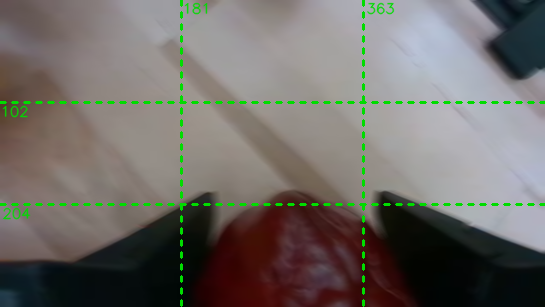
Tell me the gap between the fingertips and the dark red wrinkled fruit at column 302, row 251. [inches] Approx. 1.6 inches
